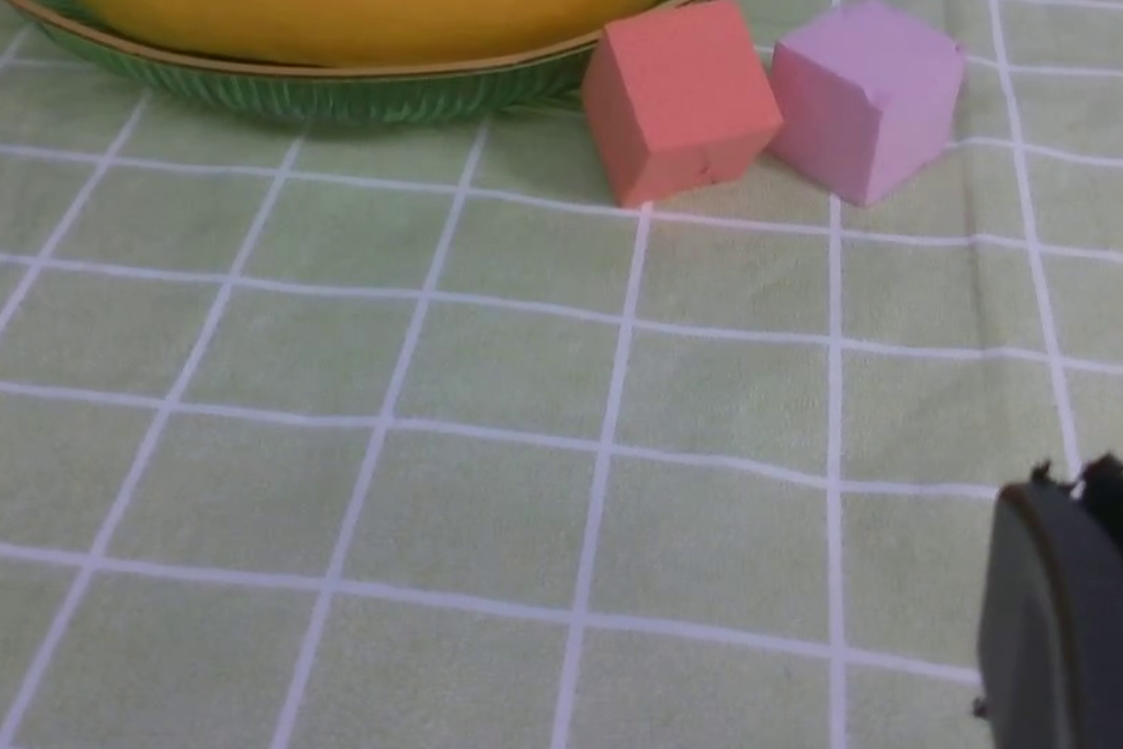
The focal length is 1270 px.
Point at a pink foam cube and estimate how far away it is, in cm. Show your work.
Location: (867, 71)
Opposite edges: (813, 180), (906, 15)
Apparent size = √((906 - 813)² + (180 - 15)²) = 189 px
True size ≈ 4.7 cm
Depth = focal length × true size / apparent size = 1270 × 4.7 / 189 = 31.6 cm
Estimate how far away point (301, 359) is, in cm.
28.8
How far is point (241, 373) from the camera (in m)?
0.28
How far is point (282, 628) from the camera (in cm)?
23.9
